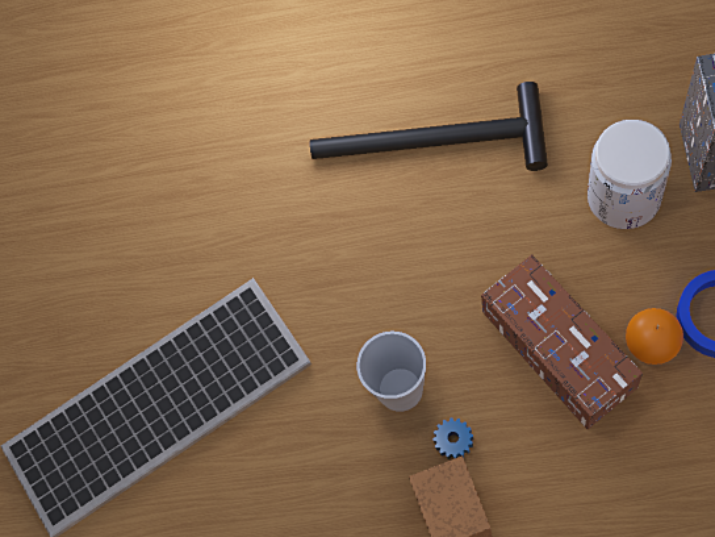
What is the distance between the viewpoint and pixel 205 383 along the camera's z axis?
143.4 centimetres

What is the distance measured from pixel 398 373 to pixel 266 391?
157mm

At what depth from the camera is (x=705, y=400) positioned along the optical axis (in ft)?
4.49

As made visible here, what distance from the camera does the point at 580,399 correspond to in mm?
1321

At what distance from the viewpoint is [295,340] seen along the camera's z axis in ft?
4.74

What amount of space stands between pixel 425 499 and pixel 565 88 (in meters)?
0.56

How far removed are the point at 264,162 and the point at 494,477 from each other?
49.1cm

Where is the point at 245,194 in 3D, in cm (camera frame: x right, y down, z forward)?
(-14.1, -9.3, 153.3)

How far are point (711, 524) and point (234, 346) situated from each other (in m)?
0.58

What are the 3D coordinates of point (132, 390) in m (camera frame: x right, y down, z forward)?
(-0.267, 0.144, 1.443)

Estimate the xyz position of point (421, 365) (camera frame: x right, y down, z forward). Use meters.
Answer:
(0.071, 0.107, 1.351)

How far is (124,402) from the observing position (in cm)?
143.9

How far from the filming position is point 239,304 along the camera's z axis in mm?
1463

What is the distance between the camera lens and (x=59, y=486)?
141.3 cm

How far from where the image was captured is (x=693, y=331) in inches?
54.12

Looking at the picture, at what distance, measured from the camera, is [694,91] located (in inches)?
54.20
